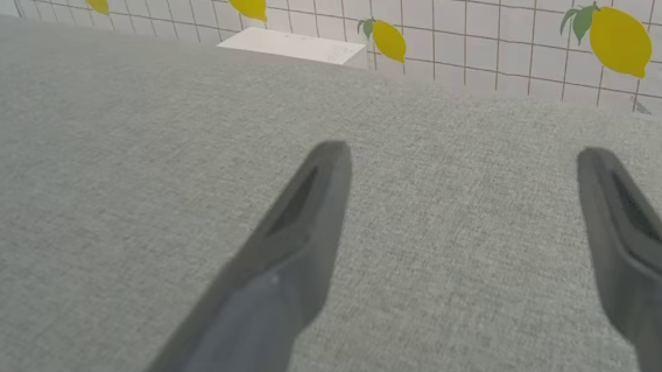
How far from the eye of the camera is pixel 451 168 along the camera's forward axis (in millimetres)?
226

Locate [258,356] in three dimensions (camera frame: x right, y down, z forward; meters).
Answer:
(-0.009, 0.021, 0.080)

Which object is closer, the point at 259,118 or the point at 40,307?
the point at 40,307

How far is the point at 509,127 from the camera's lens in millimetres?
255

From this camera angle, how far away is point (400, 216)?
20.4cm

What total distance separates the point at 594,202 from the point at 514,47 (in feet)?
2.401

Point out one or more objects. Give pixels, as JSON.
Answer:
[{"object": "small white box", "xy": [291, 44]}]

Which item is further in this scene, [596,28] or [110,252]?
[596,28]

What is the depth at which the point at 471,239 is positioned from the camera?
0.624ft

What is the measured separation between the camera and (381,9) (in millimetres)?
839

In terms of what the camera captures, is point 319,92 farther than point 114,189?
Yes

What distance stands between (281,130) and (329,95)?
4.1cm

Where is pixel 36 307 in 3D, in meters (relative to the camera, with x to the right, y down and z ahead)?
(-0.082, 0.033, 0.188)

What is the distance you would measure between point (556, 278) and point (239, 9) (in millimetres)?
894

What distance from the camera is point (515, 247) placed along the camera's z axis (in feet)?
0.607

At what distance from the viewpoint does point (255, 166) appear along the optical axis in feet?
0.781

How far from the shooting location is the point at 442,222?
200 millimetres

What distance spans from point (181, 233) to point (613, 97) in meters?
0.675
